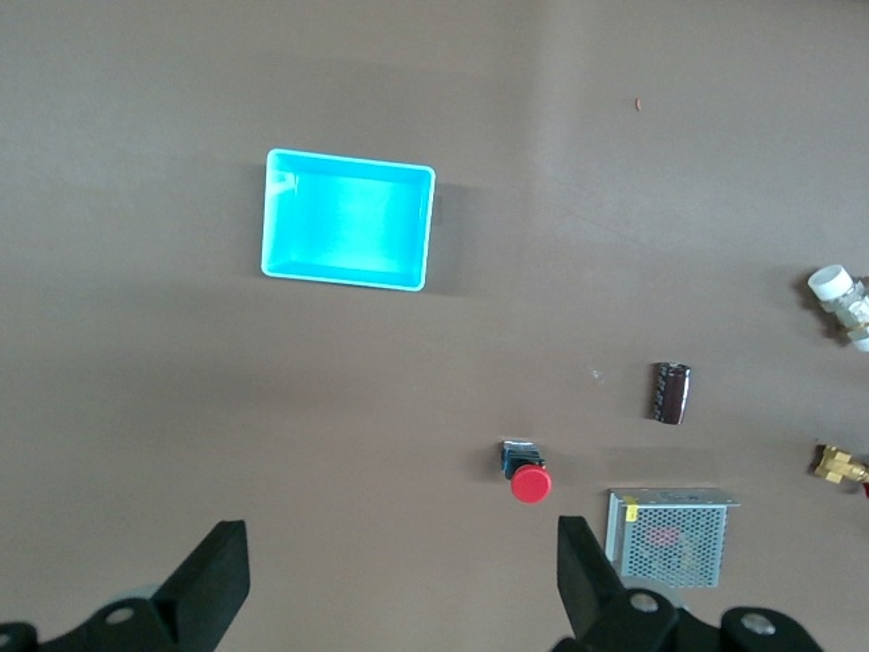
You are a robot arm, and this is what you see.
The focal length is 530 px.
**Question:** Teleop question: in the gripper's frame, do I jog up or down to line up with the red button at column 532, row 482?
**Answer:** down

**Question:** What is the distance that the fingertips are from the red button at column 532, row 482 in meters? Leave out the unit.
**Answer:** 0.360

